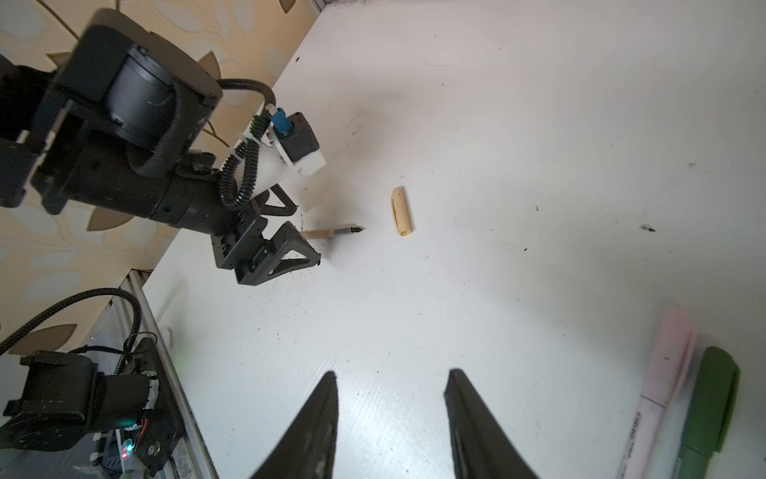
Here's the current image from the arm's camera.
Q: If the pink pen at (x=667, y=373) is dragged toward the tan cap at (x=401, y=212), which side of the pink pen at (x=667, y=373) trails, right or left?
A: right
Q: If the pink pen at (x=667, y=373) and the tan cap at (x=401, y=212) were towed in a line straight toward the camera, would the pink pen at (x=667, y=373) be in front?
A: yes
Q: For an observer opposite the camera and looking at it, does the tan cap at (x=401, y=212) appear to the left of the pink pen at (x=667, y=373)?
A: no
